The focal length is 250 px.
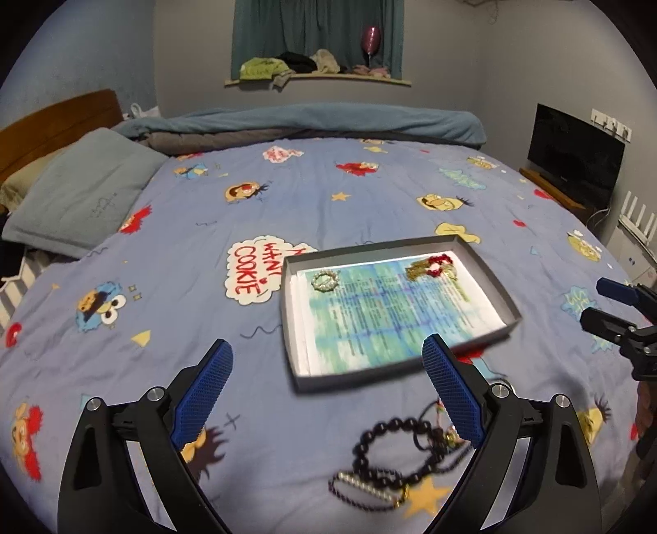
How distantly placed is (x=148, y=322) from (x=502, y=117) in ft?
7.965

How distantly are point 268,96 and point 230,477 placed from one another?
7.588ft

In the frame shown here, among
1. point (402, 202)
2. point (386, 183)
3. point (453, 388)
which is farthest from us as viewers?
point (386, 183)

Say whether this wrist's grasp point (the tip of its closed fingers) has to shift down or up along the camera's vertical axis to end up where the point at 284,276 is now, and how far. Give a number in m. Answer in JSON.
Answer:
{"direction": "up", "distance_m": 0.027}

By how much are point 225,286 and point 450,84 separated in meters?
2.628

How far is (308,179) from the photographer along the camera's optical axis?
2.141ft

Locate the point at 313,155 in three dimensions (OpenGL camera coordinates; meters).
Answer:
(-0.050, 0.399, -0.808)

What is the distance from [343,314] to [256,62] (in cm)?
223.0

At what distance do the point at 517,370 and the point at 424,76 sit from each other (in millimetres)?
2487

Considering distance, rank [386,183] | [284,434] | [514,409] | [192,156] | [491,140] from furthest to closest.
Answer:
[491,140] > [192,156] > [386,183] > [284,434] > [514,409]

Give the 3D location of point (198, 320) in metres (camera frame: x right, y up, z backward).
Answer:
(-0.175, -0.067, -0.307)

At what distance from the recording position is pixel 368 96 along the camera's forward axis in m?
1.827

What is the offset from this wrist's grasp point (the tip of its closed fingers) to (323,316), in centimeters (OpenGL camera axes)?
(-0.6, -2.4, -19.1)

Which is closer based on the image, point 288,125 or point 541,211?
point 541,211

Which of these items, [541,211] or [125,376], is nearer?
[125,376]

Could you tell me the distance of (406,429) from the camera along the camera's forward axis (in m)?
0.207

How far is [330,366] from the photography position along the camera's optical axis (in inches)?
10.56

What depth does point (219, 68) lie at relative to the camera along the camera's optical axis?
56.94 inches

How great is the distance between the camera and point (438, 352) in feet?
0.305

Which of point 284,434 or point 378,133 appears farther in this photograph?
point 378,133

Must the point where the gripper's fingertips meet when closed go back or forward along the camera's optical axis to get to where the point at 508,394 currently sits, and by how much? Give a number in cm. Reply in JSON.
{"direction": "back", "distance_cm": 7.0}

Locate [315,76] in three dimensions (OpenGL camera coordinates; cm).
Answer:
(-10.2, 163.4, -165.9)

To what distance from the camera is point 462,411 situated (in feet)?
0.223

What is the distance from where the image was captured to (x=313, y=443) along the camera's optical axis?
0.667ft

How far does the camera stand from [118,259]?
379mm

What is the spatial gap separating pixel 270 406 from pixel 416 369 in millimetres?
164

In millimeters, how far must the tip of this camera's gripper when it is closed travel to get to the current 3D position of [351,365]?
157
